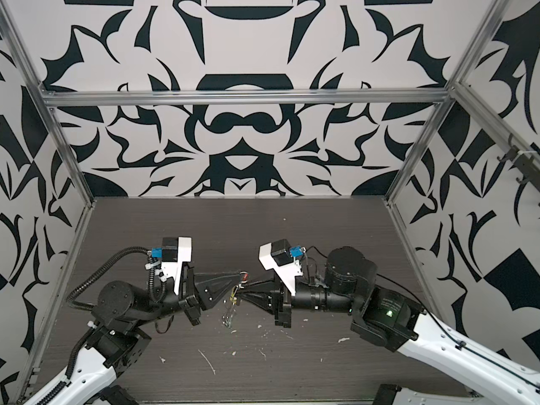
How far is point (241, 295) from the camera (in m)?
0.565
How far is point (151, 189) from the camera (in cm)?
124.4
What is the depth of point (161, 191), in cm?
125.3
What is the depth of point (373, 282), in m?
0.480
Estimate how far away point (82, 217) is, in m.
1.240
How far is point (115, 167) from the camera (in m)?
1.166
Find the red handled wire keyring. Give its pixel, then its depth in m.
(252, 331), 0.897 m
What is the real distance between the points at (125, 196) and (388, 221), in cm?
101.9
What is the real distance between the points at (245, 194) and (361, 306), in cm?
83.6
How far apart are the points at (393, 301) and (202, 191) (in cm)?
88.2
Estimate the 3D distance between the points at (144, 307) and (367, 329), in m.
0.343
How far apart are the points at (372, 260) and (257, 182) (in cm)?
81.2
